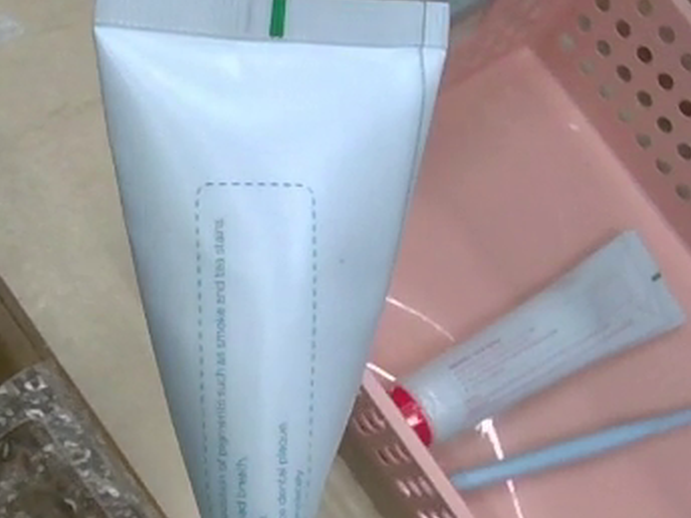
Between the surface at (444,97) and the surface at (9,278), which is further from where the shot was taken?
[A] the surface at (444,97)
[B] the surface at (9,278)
[A]
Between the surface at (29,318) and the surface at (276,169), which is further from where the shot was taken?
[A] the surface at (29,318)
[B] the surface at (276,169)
[A]
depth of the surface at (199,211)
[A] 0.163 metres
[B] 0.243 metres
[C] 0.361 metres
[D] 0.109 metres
[D]
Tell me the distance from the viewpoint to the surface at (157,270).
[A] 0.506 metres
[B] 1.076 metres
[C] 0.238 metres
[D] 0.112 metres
[D]
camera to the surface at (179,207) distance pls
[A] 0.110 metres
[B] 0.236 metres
[A]
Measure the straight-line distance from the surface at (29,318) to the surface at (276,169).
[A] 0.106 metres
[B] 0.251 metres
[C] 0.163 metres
[B]
